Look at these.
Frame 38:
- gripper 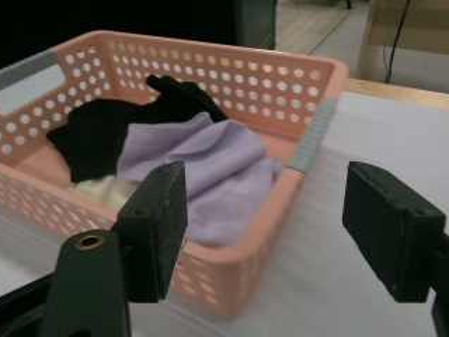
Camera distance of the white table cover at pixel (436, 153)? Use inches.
11.0 inches
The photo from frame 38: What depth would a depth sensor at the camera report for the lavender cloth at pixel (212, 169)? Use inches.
9.6 inches
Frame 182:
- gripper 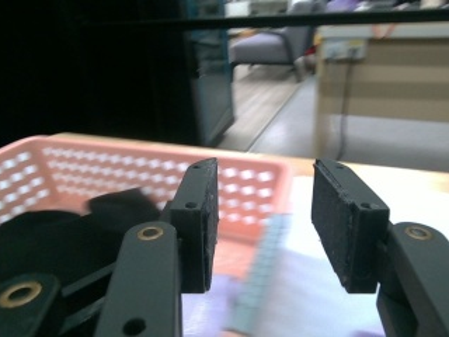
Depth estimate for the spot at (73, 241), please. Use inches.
10.3 inches
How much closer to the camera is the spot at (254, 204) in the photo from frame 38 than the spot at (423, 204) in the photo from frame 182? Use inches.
2.9 inches
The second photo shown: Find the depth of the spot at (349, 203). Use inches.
2.9 inches
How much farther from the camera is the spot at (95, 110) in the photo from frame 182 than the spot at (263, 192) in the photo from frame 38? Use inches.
47.9 inches
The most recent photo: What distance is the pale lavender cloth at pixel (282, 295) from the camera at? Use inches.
9.1 inches
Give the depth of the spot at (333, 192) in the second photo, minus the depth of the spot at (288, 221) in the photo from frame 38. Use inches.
-6.0 inches
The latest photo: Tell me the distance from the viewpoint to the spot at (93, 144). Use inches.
12.1 inches
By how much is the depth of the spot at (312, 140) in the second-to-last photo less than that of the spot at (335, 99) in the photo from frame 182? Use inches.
49.9 inches
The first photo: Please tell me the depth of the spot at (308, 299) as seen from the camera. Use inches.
7.5 inches
